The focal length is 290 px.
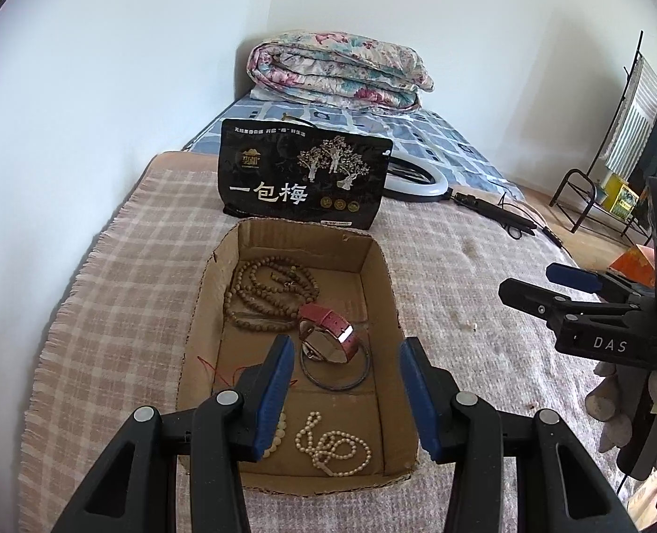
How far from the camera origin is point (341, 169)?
15.24 inches

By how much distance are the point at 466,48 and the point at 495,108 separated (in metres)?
0.46

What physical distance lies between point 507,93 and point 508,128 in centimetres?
26.0

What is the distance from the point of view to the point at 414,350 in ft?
0.33

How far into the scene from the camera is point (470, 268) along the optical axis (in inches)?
16.64

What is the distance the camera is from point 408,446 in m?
0.18

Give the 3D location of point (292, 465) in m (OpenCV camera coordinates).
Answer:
(-0.032, 0.163, 0.196)

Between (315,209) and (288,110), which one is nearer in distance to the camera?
(315,209)

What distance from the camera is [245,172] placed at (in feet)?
1.24

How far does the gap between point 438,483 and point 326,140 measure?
0.41 meters

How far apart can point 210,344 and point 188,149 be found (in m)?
0.57

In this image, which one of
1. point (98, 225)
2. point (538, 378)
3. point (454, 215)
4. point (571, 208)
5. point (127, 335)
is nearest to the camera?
point (127, 335)

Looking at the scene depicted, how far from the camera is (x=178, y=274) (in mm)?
323

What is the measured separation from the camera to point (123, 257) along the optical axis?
12.66 inches

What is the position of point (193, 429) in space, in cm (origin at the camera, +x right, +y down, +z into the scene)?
(-3.9, 4.6, 6.6)

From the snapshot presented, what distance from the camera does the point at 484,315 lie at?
355 mm

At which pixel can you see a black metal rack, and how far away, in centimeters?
(588, 199), 132.7 centimeters

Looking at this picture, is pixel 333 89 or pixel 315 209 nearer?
pixel 315 209
